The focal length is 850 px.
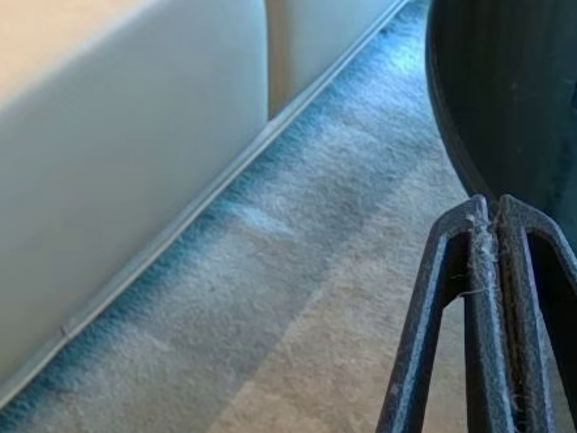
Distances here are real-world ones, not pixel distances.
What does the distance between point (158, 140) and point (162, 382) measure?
0.291 m

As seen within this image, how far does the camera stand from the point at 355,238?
116.2cm

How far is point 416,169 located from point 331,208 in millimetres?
146

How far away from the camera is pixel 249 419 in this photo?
96.0 centimetres

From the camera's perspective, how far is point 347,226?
1.180 m

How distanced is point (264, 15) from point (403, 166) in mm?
360

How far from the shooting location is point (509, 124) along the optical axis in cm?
60.4

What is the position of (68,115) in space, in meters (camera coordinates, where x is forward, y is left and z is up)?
(0.743, 0.176, 0.081)

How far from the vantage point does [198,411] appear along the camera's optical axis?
97.2cm

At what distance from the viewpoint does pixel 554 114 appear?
24.10 inches

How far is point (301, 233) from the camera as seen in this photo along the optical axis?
46.28 inches

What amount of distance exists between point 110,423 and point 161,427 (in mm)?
56

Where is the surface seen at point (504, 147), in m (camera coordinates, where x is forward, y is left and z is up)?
(0.587, -0.151, 0.048)

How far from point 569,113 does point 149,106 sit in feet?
1.348

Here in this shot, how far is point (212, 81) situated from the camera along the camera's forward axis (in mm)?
948

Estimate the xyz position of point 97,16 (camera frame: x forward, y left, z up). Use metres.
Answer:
(0.758, 0.155, 0.165)

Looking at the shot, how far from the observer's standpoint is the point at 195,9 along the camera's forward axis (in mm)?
863

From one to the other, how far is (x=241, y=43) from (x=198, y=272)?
0.318 metres
